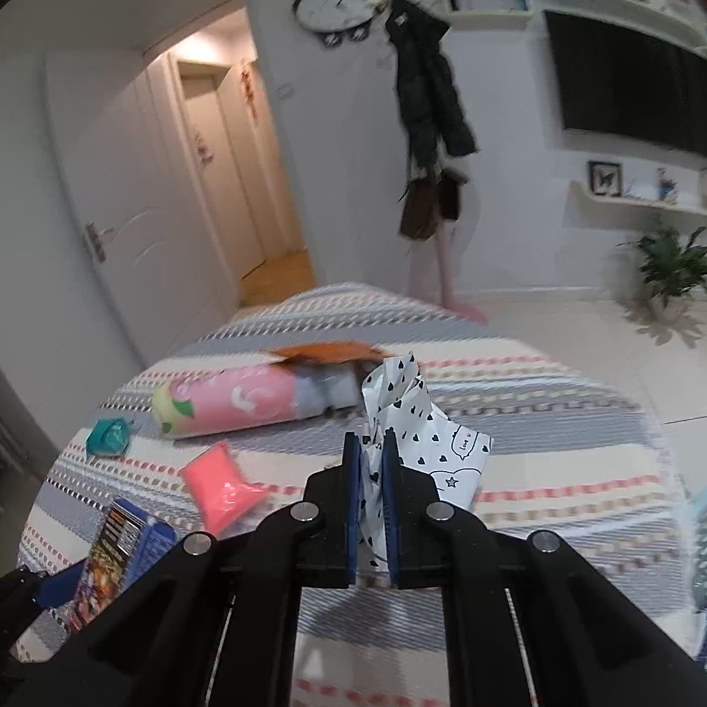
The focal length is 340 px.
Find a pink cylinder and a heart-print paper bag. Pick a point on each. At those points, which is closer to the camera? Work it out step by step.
Pink cylinder: at (238, 402), depth ≈ 23.6 cm
Heart-print paper bag: at (428, 435), depth ≈ 15.5 cm
Depths: 15.5 < 23.6
Answer: heart-print paper bag
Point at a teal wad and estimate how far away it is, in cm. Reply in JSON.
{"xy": [109, 438], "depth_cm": 25.6}
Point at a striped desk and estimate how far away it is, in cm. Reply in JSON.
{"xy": [540, 391], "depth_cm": 24.0}
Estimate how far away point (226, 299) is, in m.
2.266
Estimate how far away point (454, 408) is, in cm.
24.7
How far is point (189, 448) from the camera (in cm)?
26.1
